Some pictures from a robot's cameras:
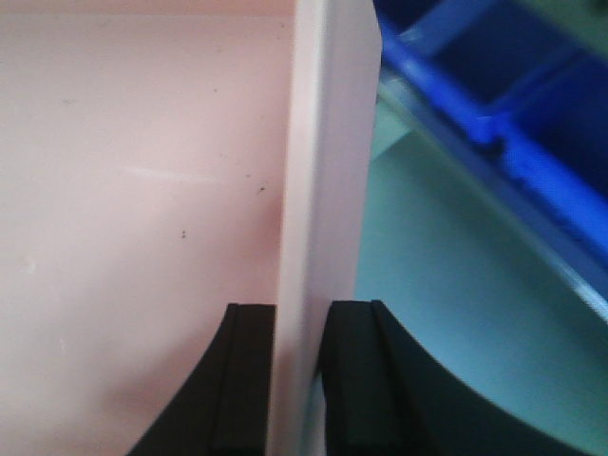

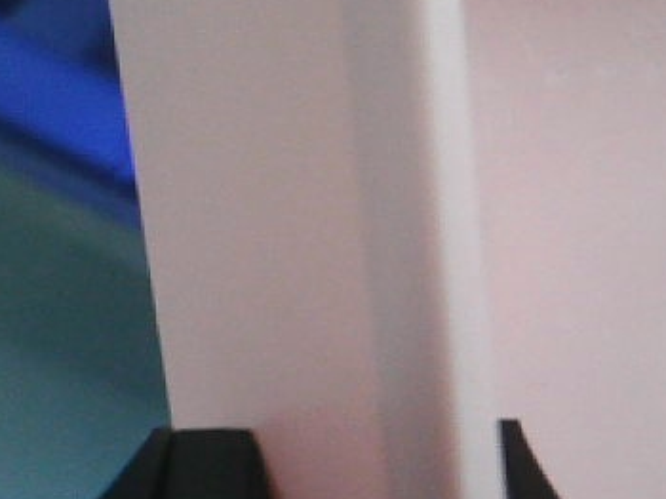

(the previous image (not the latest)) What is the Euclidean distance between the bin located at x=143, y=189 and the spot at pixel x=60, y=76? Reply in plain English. Best guess: 0.064 m.
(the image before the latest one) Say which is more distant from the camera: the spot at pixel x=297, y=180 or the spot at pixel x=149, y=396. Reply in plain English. It would be the spot at pixel x=149, y=396.
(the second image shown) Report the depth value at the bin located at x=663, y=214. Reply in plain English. I'd estimate 0.221 m.
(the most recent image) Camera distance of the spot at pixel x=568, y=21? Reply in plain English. 0.214 m from the camera.
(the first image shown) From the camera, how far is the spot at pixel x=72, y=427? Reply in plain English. The spot at pixel x=72, y=427 sits about 0.188 m away.
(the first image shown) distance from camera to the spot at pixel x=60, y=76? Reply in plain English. About 0.199 m from the camera.
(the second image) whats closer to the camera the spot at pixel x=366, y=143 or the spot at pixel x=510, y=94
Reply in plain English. The spot at pixel x=366, y=143 is closer.
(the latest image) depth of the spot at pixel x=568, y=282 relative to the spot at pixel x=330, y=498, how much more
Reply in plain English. About 0.110 m further away.
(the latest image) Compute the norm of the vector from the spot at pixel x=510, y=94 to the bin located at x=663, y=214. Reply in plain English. Looks like 0.049 m.
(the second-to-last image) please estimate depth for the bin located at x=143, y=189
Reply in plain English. That's 0.184 m.
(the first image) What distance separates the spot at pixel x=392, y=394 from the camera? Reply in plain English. Roughly 0.077 m.
